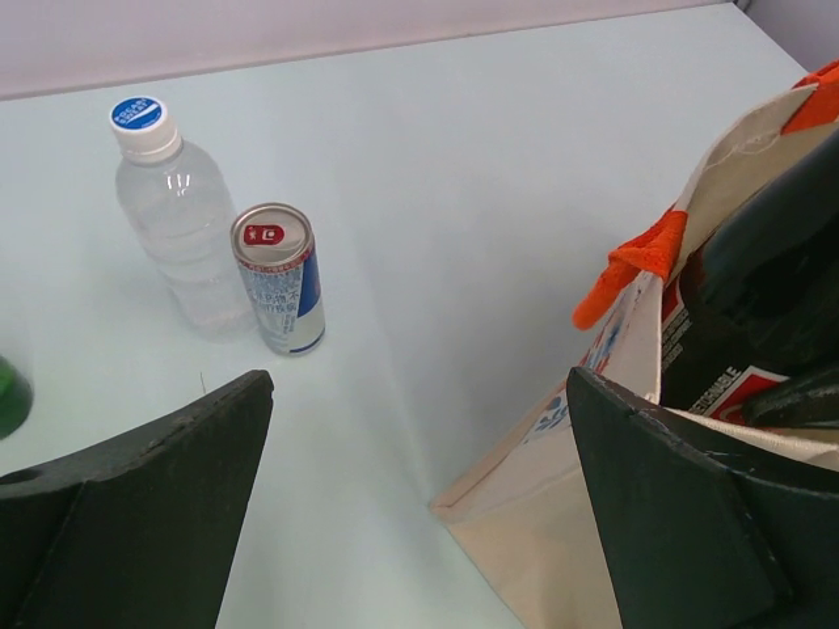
estimated width of the can: 4.9 cm
estimated width of the cap seen at (147,134): 2.9 cm
camera-to-cola bottle seen at (750,311) distance: 16.5 cm
